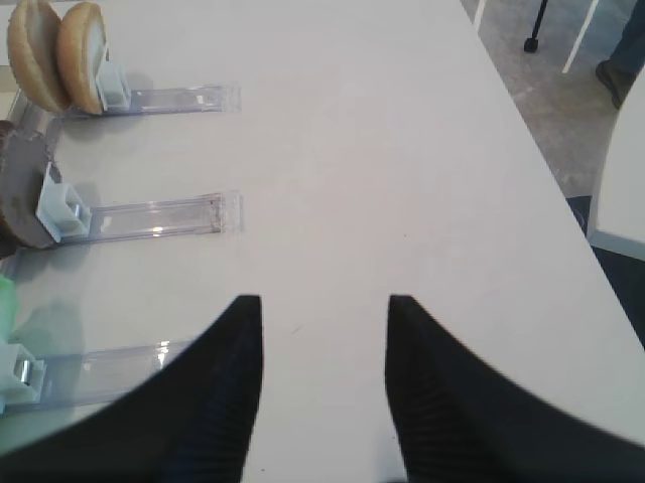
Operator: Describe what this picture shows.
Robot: Two dark gripper fingers are over a white table, with food items and clear plastic strips along the left side and part of a person's foot in the top right.
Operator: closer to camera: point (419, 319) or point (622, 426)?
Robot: Point (419, 319)
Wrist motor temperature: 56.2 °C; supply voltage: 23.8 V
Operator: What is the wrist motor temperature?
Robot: 56.2 °C
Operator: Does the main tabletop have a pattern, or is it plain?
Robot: The main tabletop is plain white with no printed pattern.
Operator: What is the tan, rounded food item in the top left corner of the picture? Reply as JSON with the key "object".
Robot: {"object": "burger bun"}
